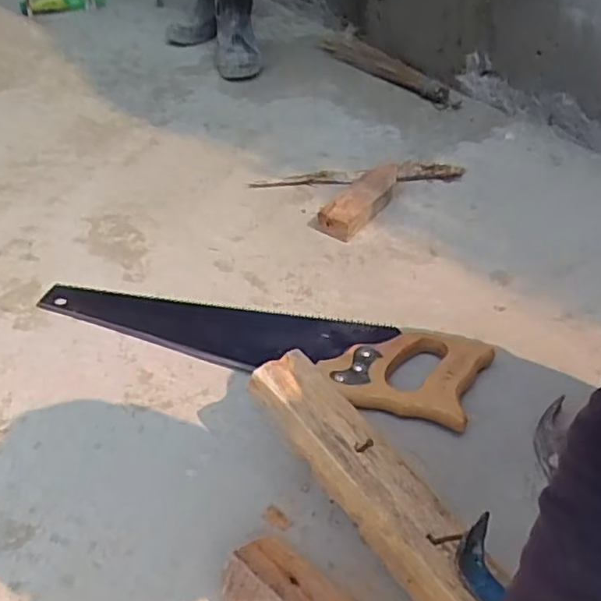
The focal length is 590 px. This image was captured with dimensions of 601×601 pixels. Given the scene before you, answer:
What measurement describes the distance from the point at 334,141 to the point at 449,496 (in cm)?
75.0

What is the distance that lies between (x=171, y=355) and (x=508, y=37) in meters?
0.99

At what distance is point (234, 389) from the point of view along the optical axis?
0.66 meters

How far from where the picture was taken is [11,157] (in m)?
1.05

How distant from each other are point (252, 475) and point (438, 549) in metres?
0.21

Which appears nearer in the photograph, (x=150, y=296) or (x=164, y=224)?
(x=150, y=296)

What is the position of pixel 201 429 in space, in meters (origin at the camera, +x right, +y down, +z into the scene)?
(-0.102, 0.133, 0.614)

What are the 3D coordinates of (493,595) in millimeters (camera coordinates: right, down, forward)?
(128, 195, 391)

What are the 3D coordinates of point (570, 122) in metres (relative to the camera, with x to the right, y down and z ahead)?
(0.505, -0.332, 1.107)

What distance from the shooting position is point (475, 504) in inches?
21.70

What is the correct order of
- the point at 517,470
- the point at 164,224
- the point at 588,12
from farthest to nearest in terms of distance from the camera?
1. the point at 588,12
2. the point at 164,224
3. the point at 517,470

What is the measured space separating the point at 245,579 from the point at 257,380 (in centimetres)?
14.9

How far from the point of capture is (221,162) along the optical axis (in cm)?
104.0

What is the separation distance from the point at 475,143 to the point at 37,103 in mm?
897

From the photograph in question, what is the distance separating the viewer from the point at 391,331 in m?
0.71

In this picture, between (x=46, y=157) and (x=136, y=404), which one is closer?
(x=136, y=404)

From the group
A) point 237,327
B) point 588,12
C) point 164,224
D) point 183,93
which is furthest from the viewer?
point 183,93

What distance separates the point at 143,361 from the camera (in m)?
0.68

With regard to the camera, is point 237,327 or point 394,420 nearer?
point 394,420

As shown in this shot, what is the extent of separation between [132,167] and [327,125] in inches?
15.27

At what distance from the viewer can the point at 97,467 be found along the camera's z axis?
0.57m

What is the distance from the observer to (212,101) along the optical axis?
48.77 inches

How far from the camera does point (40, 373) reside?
0.67 meters
